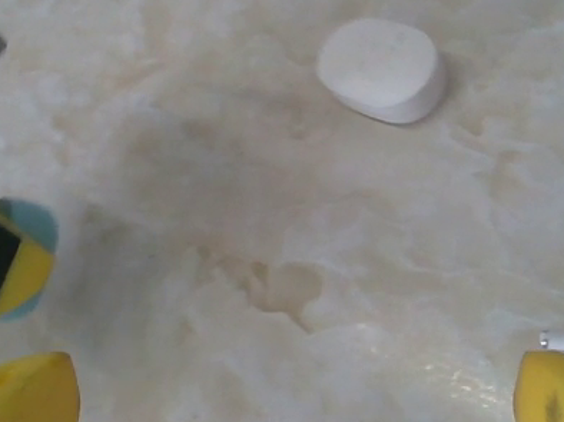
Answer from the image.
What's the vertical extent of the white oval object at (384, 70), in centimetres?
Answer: about 2.7 centimeters
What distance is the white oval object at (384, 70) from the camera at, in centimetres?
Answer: about 24.2 centimeters
